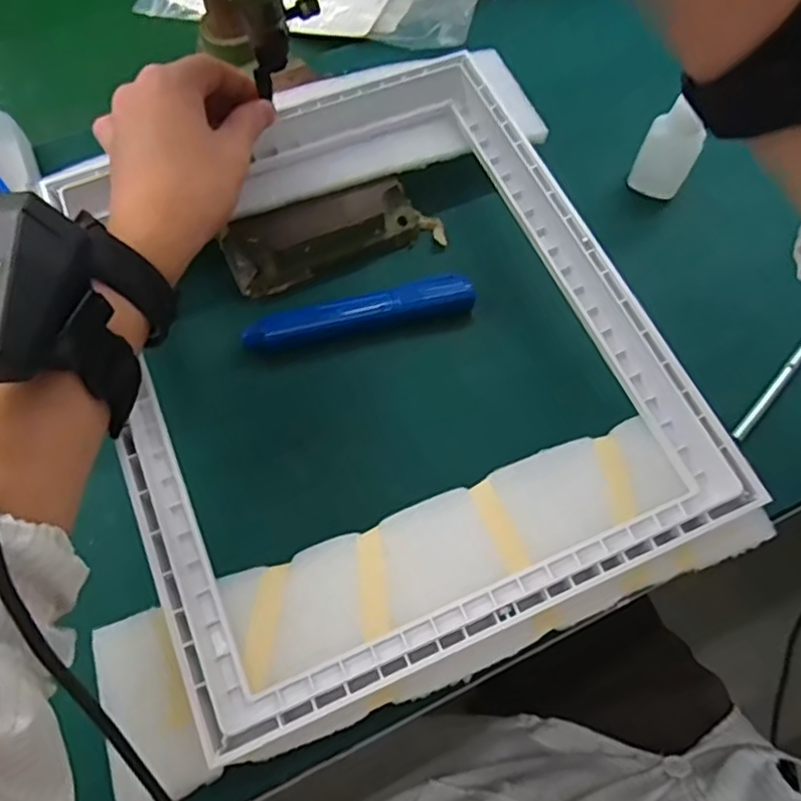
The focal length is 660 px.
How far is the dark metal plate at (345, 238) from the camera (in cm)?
42.8
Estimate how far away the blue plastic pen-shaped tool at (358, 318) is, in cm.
41.2
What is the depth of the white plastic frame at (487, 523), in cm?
35.3
